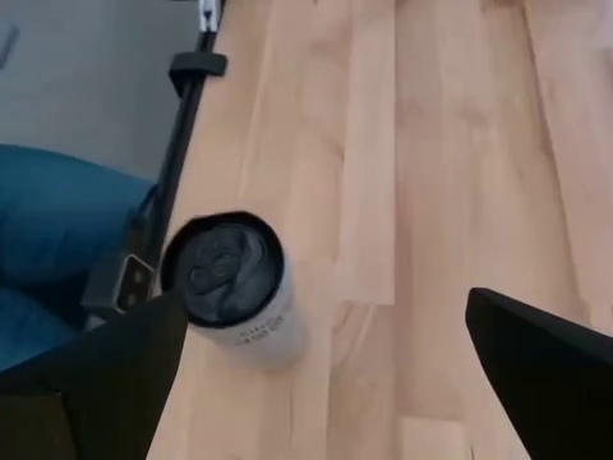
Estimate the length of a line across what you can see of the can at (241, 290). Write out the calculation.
True size ≈ 4.9 cm
Opposite edges: (192, 328), (286, 257)
Apparent size = √((286 - 192)² + (328 - 257)²) = 118 px
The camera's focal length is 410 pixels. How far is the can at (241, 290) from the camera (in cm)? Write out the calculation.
Distance from the camera = focal length × true size / apparent size = 410 × 4.9 / 118 = 17.0 cm
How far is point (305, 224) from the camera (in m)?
0.36
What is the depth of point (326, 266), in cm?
33.8
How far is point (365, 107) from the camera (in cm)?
40.4
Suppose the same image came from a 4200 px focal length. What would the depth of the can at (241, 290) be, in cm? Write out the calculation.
Distance from the camera = focal length × true size / apparent size = 4200 × 4.9 / 118 = 174.4 cm
